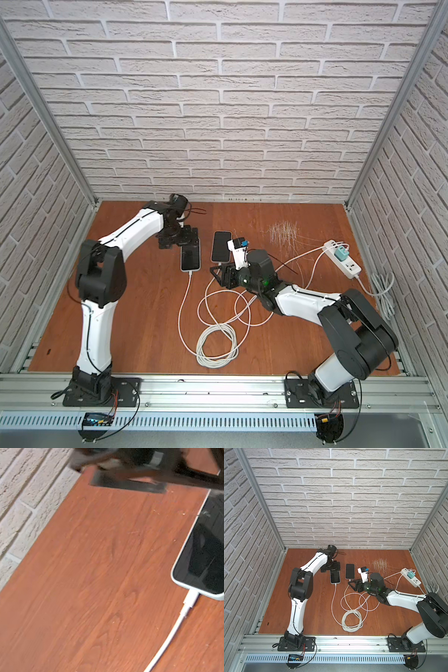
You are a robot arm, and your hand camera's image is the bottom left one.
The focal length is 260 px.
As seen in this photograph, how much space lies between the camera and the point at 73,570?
446 mm

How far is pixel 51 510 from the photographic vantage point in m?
0.68

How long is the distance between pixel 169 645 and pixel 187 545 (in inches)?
4.07

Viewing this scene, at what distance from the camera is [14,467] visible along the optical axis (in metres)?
0.62

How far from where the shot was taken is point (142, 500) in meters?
0.40

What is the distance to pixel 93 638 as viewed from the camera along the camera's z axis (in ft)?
1.09

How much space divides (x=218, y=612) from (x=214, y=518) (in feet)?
0.33

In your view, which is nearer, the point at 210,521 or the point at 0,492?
the point at 210,521

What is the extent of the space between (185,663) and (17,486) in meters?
0.55

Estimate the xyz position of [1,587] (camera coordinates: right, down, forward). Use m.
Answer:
(-0.248, 0.061, 0.687)

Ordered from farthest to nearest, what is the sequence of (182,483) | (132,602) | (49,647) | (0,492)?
(0,492) > (49,647) > (132,602) > (182,483)

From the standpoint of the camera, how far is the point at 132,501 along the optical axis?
0.42 m

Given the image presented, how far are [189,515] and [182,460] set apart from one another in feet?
0.49

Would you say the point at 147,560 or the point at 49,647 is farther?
the point at 49,647

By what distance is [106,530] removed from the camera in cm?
43.0

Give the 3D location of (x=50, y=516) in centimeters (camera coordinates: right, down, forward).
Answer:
(-14.3, -10.0, 68.7)

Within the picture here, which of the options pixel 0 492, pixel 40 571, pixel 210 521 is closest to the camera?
pixel 210 521

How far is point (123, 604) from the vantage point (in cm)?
32.1

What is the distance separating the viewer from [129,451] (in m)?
0.17

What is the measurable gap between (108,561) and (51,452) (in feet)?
1.24

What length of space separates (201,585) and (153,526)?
0.418 ft

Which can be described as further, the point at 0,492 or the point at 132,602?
the point at 0,492

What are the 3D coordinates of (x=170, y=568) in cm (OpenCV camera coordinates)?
(6.8, 0.9, 29.1)
